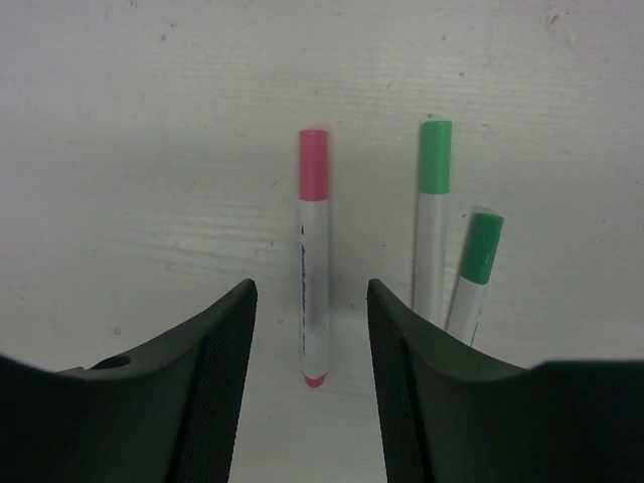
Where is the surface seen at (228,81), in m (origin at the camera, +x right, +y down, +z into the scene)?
(-0.043, -0.071, 0.169)

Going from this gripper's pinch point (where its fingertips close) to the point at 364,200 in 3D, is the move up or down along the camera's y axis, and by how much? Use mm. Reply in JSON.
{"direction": "up", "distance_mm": 44}

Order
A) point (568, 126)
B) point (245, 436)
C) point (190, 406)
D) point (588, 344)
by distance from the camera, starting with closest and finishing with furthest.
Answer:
point (190, 406) < point (568, 126) < point (588, 344) < point (245, 436)

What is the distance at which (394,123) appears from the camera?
6.66 inches

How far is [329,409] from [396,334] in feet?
0.418

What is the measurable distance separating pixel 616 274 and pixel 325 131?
0.148 metres

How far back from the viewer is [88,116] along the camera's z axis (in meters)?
0.177

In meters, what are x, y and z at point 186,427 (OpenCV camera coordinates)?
(-0.027, 0.035, 0.075)

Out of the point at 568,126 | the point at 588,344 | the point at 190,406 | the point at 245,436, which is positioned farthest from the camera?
the point at 245,436

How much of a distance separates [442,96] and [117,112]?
0.472 ft

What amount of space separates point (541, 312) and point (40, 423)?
195mm

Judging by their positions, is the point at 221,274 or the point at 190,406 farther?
the point at 221,274

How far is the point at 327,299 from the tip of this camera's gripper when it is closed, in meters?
0.040

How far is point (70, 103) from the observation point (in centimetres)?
17.6

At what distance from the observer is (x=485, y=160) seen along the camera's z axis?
170mm

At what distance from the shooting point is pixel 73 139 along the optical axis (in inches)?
7.07

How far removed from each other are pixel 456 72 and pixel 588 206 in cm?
8.3

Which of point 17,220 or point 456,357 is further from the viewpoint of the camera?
point 17,220

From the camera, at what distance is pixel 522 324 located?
0.187m

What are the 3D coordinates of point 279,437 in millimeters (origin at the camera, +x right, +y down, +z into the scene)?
(-26, 103, 210)

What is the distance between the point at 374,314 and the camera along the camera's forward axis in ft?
0.414

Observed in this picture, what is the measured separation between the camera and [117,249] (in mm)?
190

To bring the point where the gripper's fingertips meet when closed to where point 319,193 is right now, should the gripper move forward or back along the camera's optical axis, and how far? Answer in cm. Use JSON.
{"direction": "forward", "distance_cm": 2.5}

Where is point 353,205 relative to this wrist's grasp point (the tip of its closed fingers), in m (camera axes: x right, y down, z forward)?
(0.020, -0.042, 0.030)

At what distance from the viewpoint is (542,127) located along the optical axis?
0.544ft

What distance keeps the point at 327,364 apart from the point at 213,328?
10.7cm
